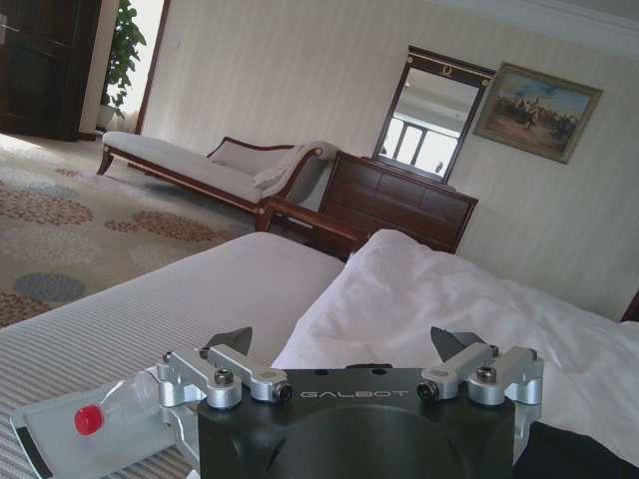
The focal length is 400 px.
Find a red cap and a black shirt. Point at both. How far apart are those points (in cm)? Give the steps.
Red cap: pixel (90, 419), depth ≈ 46.1 cm
Black shirt: pixel (574, 453), depth ≈ 46.0 cm
Difference across the image ≈ 57.2 cm
Depth difference = 46.1 - 46.0 = 0.1 cm
Distance = √(difference across the image² + depth difference²) = √(57.2² + 0.1²) = 57.2 cm
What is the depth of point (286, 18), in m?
3.522
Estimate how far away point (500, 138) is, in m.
3.307
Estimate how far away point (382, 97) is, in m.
3.461
